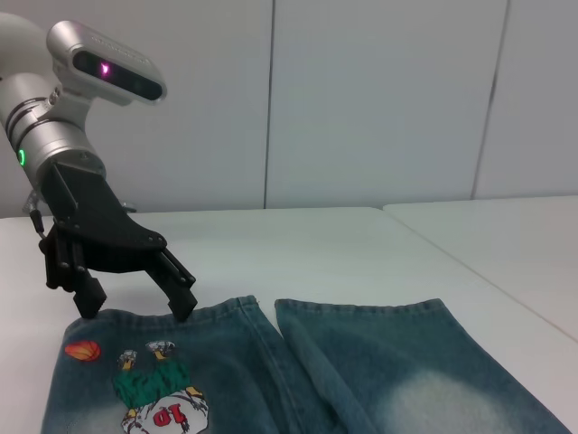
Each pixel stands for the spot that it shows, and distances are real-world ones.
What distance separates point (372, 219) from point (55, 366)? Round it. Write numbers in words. Twenty-one inches.
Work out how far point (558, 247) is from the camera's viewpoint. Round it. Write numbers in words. Thirty-one inches.
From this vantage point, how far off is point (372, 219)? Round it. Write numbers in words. Thirty-four inches.
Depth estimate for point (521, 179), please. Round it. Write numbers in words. Thirty-nine inches.
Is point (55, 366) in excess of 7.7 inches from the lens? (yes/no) Yes.
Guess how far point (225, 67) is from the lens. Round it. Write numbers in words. Thirty-one inches.
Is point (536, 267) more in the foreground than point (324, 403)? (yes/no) No.
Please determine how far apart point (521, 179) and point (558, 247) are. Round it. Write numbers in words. Nine inches.
